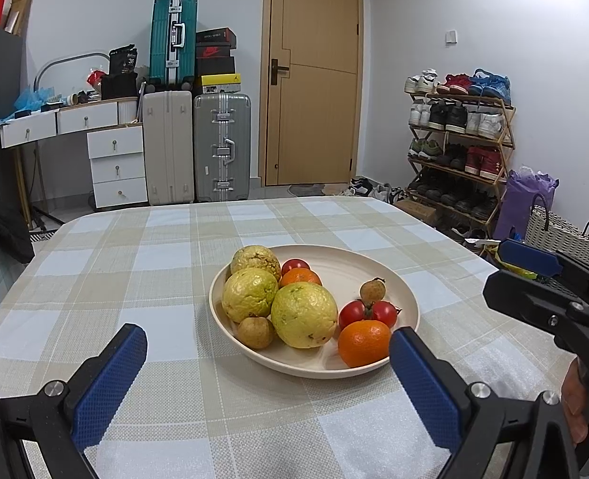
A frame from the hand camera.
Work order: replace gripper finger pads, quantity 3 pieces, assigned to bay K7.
Question: Depth reading at the shoe rack seen at (x=454, y=153)? I need it in metres. No need to be exact.
Answer: About 1.7 metres.

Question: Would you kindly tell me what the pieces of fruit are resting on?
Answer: They are resting on a round, pale plate on the table.

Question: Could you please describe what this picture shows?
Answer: A round, pale plate of mixed fruit sits on a checked tabletop between gripper fingers, with suitcases, a wooden door and a rack of shoes in the background.

Question: what's the real distance the shoe rack seen at (x=454, y=153) to the table seen at (x=161, y=419)
I need it in metres. No need to be exact.
Answer: About 2.1 metres.

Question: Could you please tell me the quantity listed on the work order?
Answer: 3 pieces

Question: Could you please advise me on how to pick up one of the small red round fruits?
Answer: Grip it gently from both sides with light pressure so that it doesn't get squashed.

